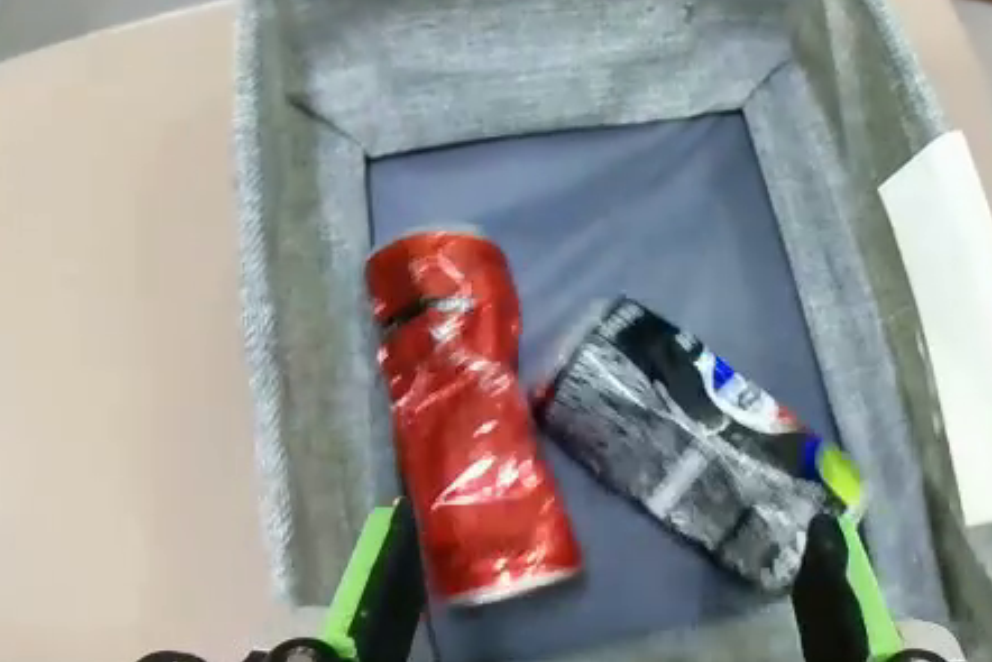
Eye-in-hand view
Question: Which way, right or left in the camera view, would the dented red can near (467, 447) need to slide to close the horizontal gap with the crushed black can near (694, 438)?
Answer: right

Question: Should a rope on the crushed black can near (694, 438) be pulled leftwards to centre it in the frame?
Answer: yes

